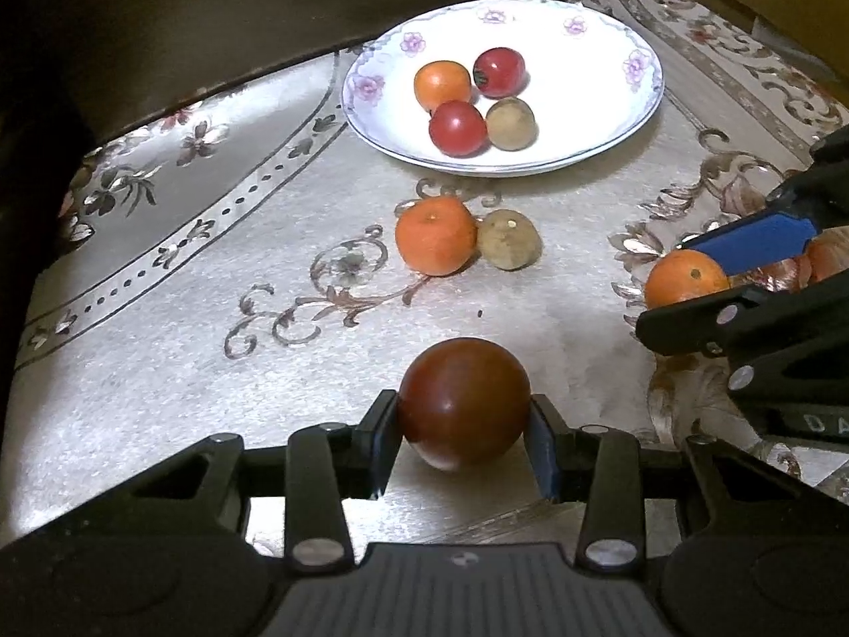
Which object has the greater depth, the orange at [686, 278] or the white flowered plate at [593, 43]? That's the white flowered plate.
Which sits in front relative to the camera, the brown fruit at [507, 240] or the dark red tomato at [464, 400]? I'd say the dark red tomato.
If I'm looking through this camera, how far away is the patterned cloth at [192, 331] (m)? That's 0.215 m.
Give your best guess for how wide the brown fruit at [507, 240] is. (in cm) I'd estimate 2.5 cm.
